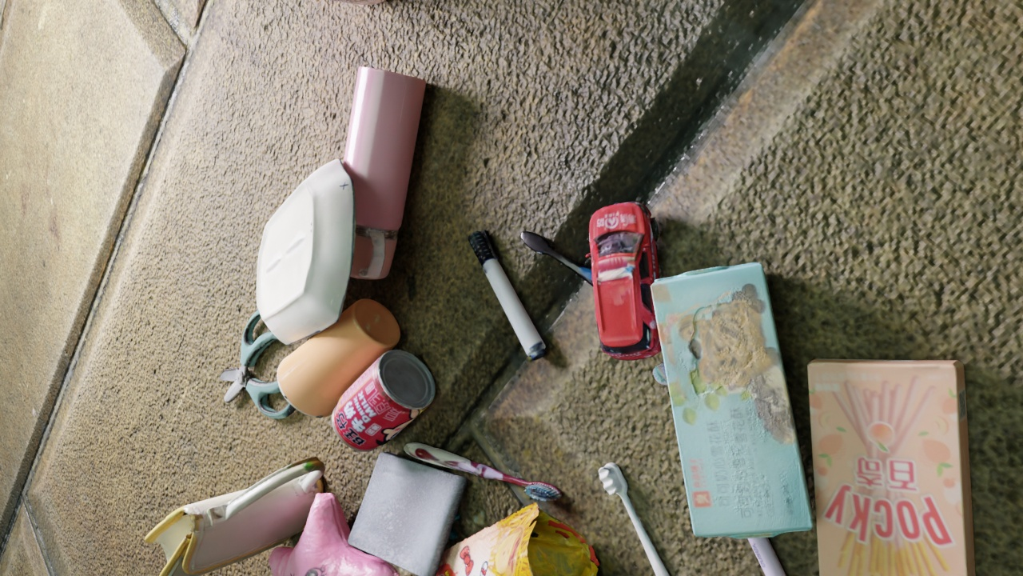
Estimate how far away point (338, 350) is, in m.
0.712
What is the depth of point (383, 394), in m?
0.685
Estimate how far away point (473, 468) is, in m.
0.669
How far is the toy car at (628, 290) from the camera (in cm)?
54.9
